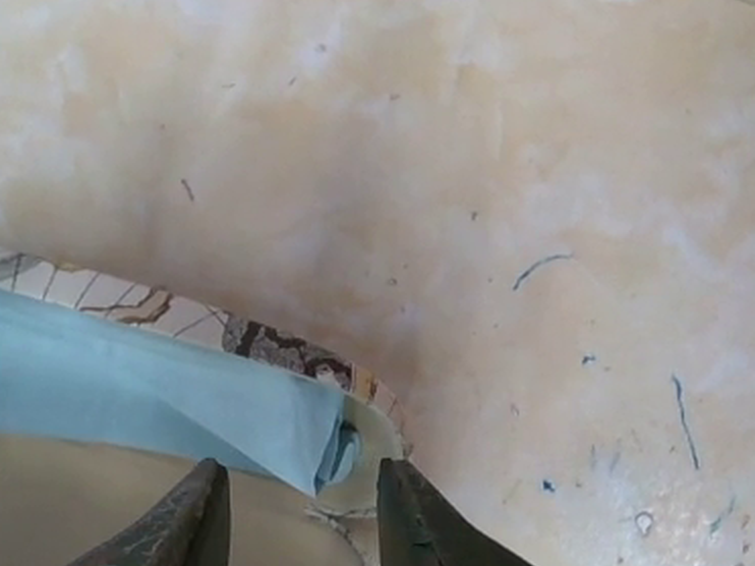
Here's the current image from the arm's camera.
the folded light blue cloth at (86, 375) lateral offset from jaws:
0.06 m to the left
